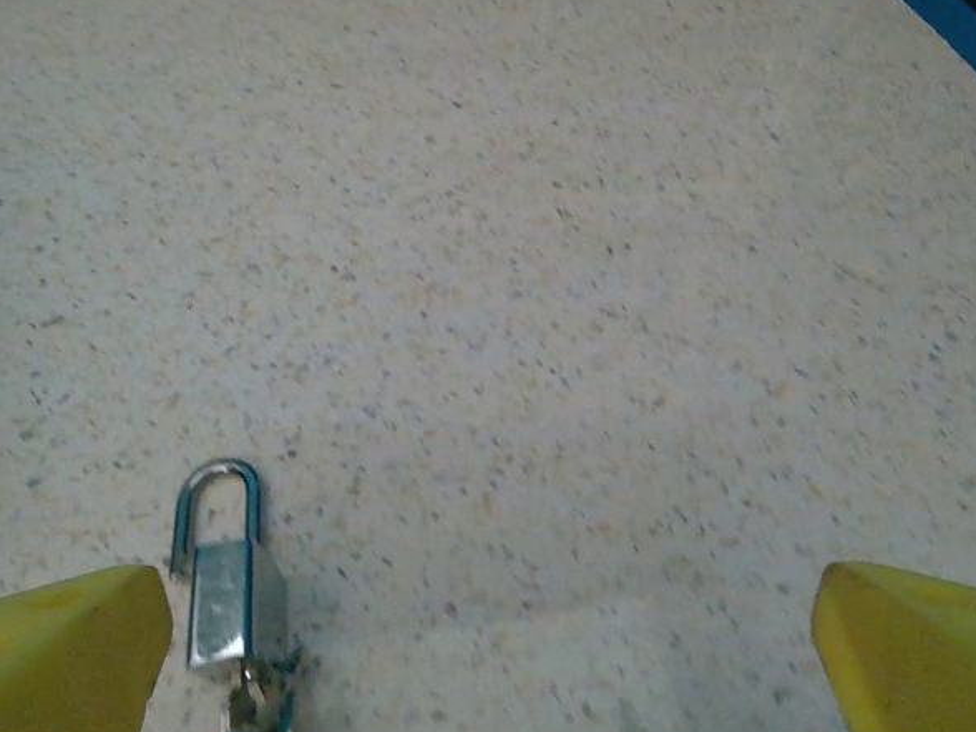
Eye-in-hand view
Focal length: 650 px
the padlock @ x=238, y=608 observed depth = 14 cm
gripper-frame up/down to the padlock @ x=238, y=608 = Down: 4 cm
the padlock @ x=238, y=608 left/right of gripper = Left
